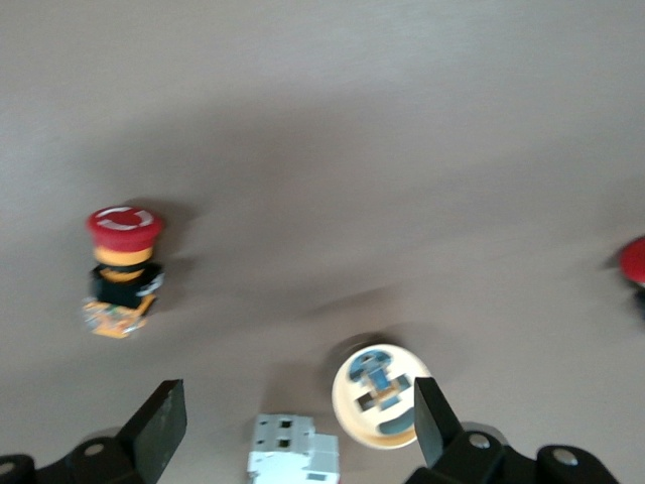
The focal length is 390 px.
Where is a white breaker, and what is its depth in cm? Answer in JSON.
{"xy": [295, 456], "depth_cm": 27.7}
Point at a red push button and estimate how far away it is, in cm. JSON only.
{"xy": [121, 272], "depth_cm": 22.8}
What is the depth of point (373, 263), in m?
0.259
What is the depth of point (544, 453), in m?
0.098
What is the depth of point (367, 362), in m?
0.273
